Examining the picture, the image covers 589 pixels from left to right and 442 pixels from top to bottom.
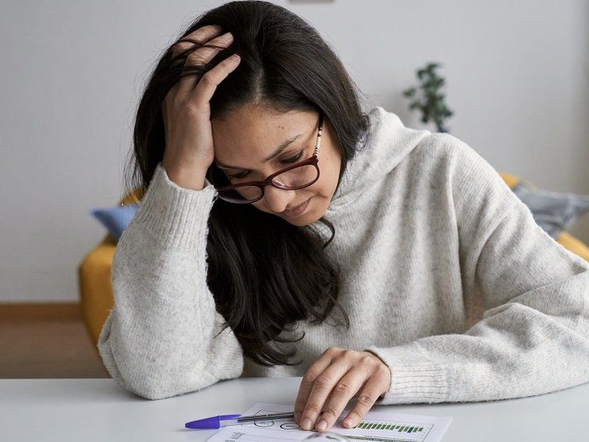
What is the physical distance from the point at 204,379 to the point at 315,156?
361 millimetres

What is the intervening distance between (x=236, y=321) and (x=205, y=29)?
451mm

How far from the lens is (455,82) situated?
14.5ft

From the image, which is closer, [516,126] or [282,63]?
[282,63]

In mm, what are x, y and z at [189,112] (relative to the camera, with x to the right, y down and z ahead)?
(-146, -151, 1148)

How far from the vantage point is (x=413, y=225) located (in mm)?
1401

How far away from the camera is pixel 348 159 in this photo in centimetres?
132

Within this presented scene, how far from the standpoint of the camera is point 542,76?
4378 millimetres

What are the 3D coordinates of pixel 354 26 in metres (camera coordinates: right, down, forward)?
(0.32, -1.05, 4.46)

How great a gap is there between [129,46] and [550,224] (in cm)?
251

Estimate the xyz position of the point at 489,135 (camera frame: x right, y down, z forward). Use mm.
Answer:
(1051, -459, 4448)

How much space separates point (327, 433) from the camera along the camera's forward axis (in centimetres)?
97

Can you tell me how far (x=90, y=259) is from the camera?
3003 millimetres

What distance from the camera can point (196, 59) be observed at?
45.5 inches

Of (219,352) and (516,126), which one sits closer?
(219,352)

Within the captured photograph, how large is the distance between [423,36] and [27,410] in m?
3.71

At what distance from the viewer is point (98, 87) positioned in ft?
15.1

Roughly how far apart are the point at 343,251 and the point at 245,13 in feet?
1.49

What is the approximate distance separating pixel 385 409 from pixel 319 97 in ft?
1.49

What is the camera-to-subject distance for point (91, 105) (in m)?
4.61

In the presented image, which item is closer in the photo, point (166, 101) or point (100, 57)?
point (166, 101)
